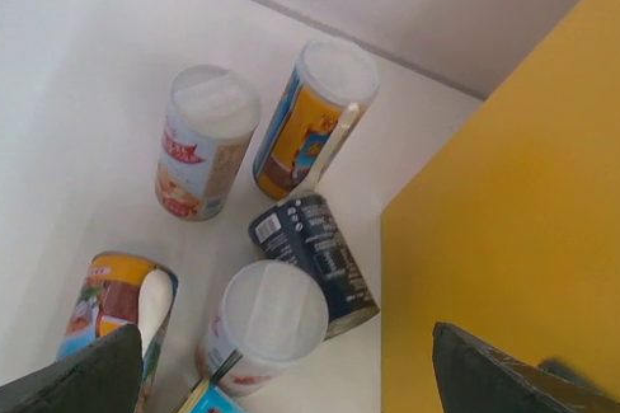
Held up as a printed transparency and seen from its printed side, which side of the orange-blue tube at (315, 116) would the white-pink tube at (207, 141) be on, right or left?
Left

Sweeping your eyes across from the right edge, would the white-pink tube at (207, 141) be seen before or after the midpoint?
After

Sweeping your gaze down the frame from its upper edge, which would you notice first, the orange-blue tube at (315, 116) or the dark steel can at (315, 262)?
The orange-blue tube

